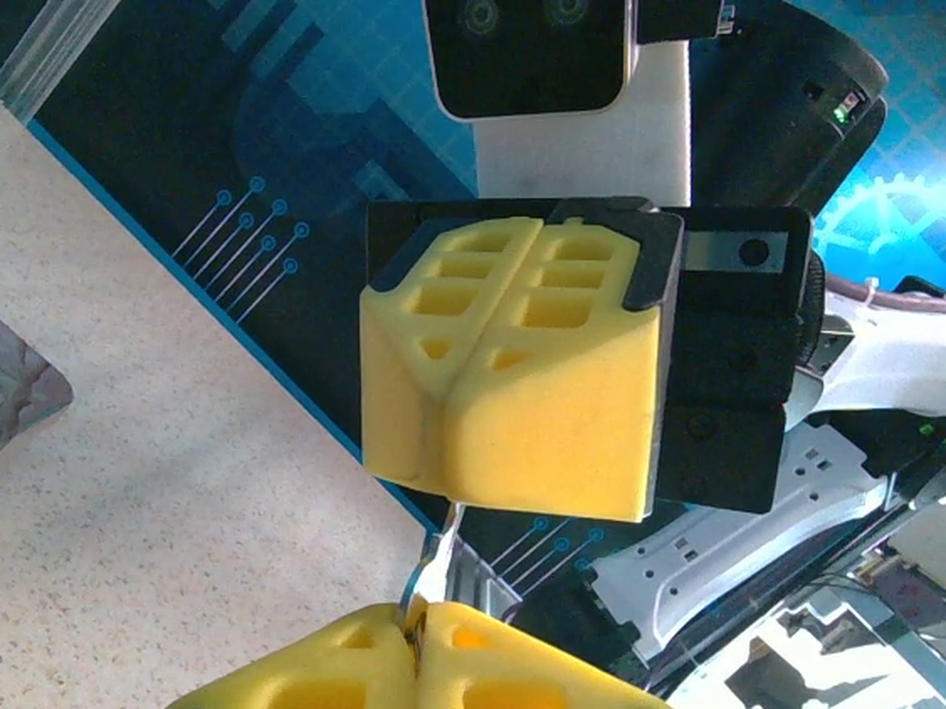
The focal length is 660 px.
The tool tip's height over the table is 20.9 cm.
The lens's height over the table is 25.3 cm.
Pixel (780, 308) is 29.1 cm above the table.
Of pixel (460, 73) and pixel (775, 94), pixel (775, 94) is higher.
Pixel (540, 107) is 28.5 cm above the table.
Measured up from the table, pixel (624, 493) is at 24.4 cm.
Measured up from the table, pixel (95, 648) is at 0.0 cm.
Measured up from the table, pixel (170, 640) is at 0.0 cm.
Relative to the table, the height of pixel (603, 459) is 24.5 cm.
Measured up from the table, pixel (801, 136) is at 34.0 cm.
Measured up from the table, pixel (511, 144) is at 27.6 cm.
